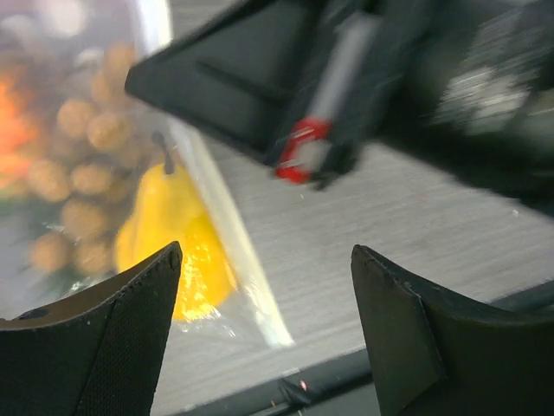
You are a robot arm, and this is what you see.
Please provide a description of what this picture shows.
The picture shows a blurred view of a grey surface with a transparent-looking bag or container holding a yellow, pear-shaped object and several round brown objects, while a large black object with a red and white marking extends in from the upper right and two dark gripper fingers appear at the lower edge.
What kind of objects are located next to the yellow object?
Several round brown objects are located next to the yellow object.
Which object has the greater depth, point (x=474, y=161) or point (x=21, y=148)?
Point (x=21, y=148)
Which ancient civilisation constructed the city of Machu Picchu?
Machu Picchu was constructed by the Inca civilisation, although it dates from the fifteenth century rather than from antiquity.
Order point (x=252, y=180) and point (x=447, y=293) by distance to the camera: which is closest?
Point (x=447, y=293)
